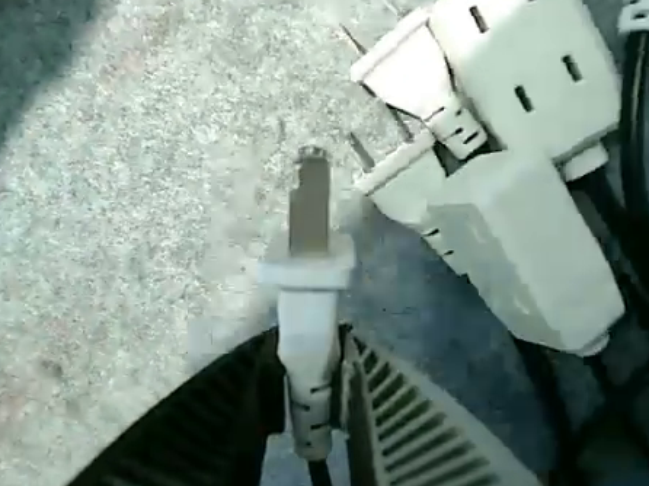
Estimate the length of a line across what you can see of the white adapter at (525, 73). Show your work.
Real span: about 3.2 cm
Endpoints: (471, 103), (599, 34)
Span in the image = sqrt((599 - 471)^2 + (103 - 34)^2) = 145 px
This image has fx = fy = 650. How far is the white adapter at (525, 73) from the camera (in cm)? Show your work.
Distance = focal length * real span / span in the image = 650 * 3.2 / 145 = 14.3 cm
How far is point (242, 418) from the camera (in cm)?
10.5
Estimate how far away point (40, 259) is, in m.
0.198
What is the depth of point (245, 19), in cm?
17.2
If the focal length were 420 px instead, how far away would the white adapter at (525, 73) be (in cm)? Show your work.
Distance = focal length * real span / span in the image = 420 * 3.2 / 145 = 9.3 cm
